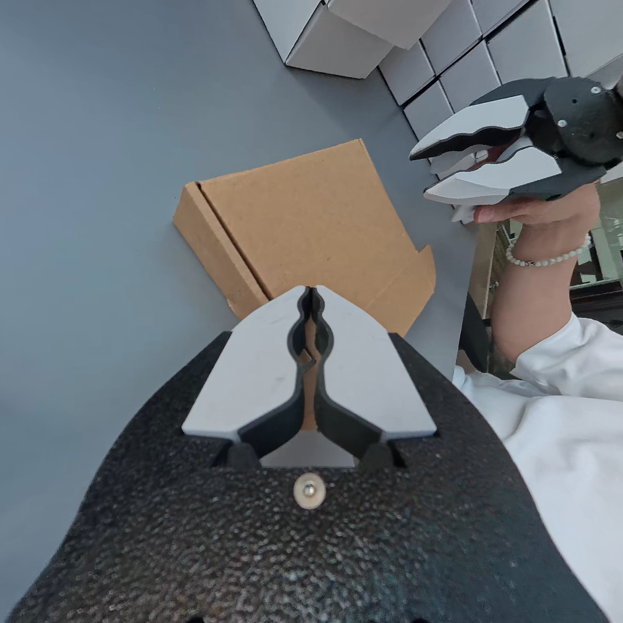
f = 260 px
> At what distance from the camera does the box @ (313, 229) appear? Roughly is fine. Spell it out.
sixteen centimetres
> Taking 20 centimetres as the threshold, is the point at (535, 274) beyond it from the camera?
yes
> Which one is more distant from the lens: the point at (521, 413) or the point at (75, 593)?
the point at (521, 413)
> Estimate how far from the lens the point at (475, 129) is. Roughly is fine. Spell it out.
nineteen centimetres
